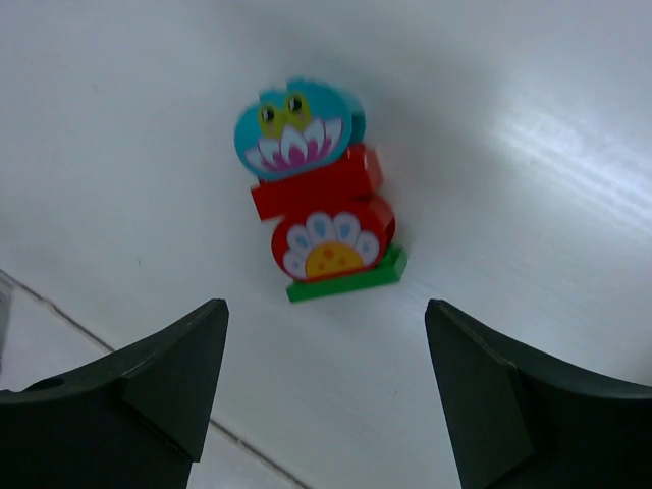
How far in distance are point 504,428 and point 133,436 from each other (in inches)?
3.00

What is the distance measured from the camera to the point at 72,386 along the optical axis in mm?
71

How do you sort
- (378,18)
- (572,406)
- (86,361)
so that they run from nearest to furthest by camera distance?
1. (572,406)
2. (378,18)
3. (86,361)

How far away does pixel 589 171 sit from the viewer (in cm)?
18.9

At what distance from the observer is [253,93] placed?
22.6 cm

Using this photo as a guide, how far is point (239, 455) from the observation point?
1.020ft

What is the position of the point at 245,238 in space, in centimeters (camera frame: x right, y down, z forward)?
(-5.7, -0.7, 25.7)

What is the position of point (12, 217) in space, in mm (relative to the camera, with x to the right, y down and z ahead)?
(-254, -25, 314)

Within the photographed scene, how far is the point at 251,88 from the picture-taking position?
0.225 metres

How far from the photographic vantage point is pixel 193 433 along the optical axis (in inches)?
4.38

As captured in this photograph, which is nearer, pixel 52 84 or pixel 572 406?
pixel 572 406

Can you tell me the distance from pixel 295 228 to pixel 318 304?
6.6 cm

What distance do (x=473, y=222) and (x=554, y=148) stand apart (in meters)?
0.052

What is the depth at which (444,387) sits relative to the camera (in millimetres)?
128

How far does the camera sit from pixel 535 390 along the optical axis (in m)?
0.072

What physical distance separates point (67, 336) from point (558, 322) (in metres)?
0.366

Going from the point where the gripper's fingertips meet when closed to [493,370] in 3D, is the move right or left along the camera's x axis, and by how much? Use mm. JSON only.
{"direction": "right", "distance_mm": 39}

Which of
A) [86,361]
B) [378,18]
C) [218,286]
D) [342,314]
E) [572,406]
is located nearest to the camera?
[572,406]

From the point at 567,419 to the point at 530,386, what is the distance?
12 millimetres

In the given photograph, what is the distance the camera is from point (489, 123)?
19.6cm

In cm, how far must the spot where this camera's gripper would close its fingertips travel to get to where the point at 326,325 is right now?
11.3

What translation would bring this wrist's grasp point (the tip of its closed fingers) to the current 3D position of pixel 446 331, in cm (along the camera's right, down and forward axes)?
(3.8, 0.4, -2.4)

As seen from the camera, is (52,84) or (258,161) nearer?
(258,161)

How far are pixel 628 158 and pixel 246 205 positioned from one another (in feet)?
0.663

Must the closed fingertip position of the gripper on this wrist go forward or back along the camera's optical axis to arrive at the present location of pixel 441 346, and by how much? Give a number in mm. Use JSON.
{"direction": "back", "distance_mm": 19}

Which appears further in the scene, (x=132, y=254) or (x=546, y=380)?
(x=132, y=254)

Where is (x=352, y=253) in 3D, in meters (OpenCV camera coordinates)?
(0.010, 0.002, 0.204)
